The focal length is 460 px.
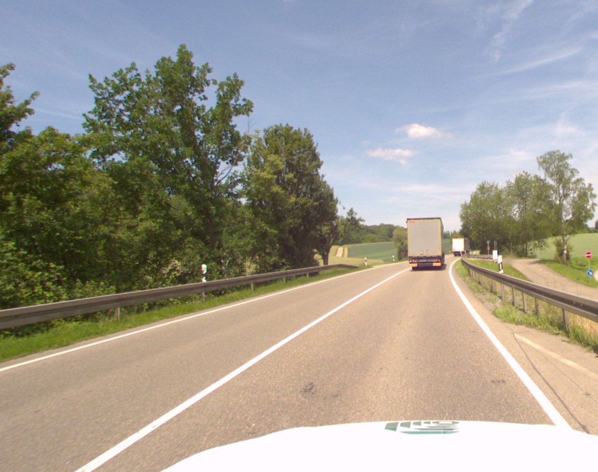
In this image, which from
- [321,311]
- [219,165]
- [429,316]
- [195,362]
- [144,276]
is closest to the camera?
[195,362]

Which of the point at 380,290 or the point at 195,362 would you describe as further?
the point at 380,290

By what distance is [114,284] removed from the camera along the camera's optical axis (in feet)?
52.2

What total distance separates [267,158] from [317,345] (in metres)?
26.3

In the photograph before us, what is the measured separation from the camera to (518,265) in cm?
5840

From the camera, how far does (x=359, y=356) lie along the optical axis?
21.8 ft

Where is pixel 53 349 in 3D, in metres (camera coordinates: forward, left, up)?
(9.30, 4.06, -1.98)

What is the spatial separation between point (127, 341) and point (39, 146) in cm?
733

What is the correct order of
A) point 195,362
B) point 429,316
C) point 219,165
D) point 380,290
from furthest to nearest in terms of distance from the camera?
1. point 219,165
2. point 380,290
3. point 429,316
4. point 195,362

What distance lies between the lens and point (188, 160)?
23.3 m

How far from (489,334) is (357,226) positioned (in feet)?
184

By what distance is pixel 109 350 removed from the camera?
8.59 m

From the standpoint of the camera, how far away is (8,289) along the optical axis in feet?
38.4

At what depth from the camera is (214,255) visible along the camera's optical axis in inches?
912

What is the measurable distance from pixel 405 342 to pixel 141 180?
49.0ft

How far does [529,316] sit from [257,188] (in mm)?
22487

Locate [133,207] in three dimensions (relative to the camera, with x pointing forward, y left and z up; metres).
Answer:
(25.36, 7.65, 1.34)

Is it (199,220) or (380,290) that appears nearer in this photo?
(380,290)

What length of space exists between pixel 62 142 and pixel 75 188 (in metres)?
1.99

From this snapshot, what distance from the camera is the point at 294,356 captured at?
6939mm

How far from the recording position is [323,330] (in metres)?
9.14

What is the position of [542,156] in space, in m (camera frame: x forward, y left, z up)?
(55.62, -32.60, 10.71)

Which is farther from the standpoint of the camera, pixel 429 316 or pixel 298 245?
pixel 298 245
